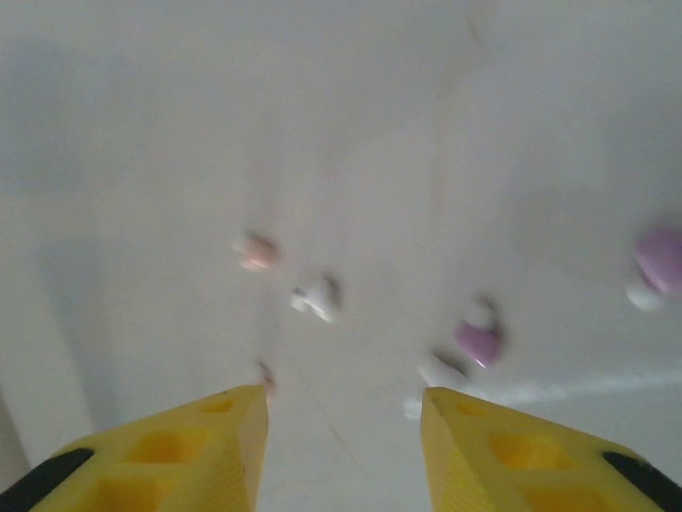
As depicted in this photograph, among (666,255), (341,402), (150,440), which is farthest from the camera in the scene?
(341,402)

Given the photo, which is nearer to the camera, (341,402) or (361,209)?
(361,209)

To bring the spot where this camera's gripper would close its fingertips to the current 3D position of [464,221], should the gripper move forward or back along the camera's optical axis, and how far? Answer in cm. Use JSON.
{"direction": "forward", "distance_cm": 9.0}

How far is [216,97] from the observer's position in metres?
0.251

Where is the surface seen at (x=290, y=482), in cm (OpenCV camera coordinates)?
(-3.4, 16.1, 29.5)

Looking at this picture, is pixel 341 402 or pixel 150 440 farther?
pixel 341 402

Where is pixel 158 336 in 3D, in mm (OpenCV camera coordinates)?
(-152, 68, 350)

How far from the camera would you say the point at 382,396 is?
0.759ft

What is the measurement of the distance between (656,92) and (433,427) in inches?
5.33

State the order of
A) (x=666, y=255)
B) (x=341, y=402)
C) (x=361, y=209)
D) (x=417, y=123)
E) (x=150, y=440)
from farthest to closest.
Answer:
(x=341, y=402) > (x=361, y=209) > (x=417, y=123) > (x=666, y=255) > (x=150, y=440)

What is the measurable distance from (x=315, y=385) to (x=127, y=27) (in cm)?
27.1

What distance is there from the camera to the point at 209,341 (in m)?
0.311

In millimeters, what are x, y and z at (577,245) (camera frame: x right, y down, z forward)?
(92, -4, 161)

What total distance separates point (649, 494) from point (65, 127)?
0.437m

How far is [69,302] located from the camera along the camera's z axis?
0.436 metres

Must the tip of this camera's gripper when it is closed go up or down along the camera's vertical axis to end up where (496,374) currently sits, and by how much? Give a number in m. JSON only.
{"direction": "down", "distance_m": 0.021}

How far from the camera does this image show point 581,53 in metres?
0.147

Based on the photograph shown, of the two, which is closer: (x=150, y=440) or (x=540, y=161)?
(x=150, y=440)

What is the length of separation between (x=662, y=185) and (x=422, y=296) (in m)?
0.103

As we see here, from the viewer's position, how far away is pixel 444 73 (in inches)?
6.86

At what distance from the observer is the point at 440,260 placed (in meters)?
0.194

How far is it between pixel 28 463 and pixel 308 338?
0.723 m

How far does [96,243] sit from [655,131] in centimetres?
40.3

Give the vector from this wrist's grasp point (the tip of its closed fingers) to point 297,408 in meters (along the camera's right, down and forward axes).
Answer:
(-0.028, 0.065, 0.178)

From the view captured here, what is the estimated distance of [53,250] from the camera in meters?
0.429

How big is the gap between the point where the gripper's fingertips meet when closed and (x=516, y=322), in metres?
0.115

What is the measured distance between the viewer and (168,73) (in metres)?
0.270
